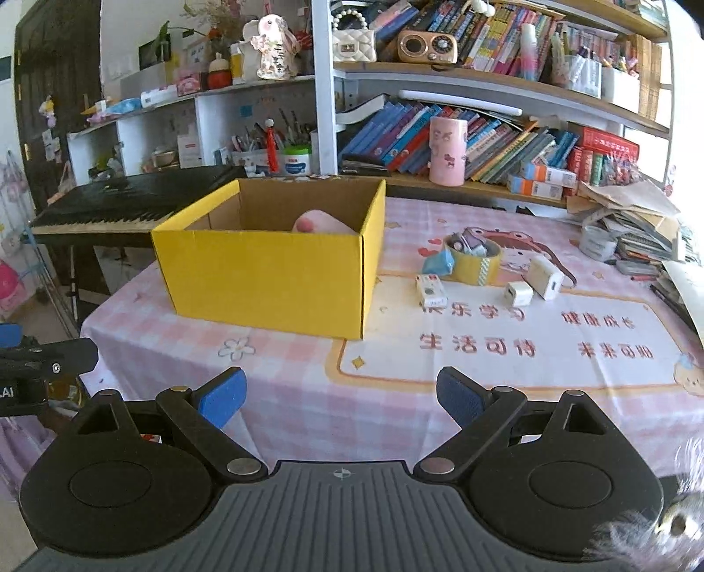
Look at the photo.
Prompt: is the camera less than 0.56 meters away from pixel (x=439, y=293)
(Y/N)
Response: Y

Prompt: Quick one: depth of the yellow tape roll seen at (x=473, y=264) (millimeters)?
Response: 408 millimeters

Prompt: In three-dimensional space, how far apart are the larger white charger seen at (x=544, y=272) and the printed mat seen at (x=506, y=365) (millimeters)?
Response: 169 millimeters

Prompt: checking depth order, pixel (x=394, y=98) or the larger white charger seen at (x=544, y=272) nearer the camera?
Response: the larger white charger seen at (x=544, y=272)

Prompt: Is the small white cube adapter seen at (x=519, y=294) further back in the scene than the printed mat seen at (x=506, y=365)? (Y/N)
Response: Y

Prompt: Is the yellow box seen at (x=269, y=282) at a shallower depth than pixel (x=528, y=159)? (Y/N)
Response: Y

